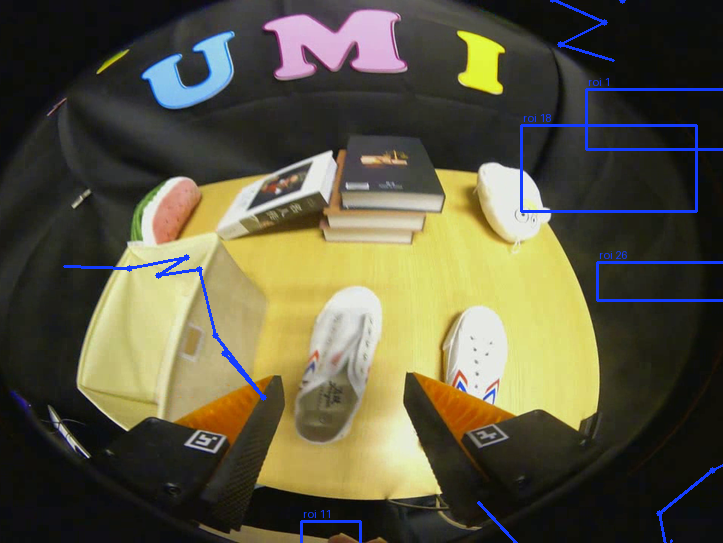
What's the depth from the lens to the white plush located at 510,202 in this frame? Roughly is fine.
Somewhere near 15 in.

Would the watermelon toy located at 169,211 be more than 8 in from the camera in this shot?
Yep.

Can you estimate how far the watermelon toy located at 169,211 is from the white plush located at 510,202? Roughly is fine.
Best guess: 29 in.

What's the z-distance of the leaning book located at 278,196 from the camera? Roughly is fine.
Roughly 16 in from the viewpoint.

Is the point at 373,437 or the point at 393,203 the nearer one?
The point at 373,437 is closer to the camera.

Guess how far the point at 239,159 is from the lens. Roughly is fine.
I'd say 25 in.

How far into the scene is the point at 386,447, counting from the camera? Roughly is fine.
About 9 in from the camera.

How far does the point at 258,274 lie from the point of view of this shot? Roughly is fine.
17 in, roughly.

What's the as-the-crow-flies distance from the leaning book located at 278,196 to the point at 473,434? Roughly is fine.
approx 18 in

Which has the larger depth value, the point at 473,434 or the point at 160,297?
Looks like the point at 160,297.

